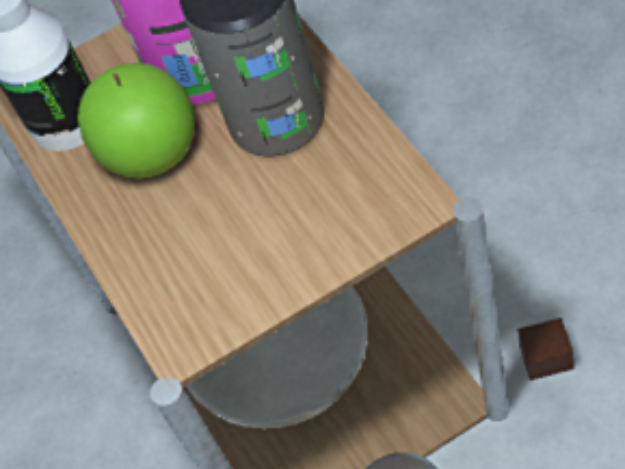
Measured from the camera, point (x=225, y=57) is 751 mm away.
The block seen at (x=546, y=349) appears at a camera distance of 989 mm.
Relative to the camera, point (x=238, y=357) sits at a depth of 1065 mm.
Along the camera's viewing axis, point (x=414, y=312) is 1063 mm out.
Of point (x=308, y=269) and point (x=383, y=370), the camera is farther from point (x=383, y=370).
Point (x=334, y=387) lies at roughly 1020 mm from the camera.
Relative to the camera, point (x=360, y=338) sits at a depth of 1025 mm.
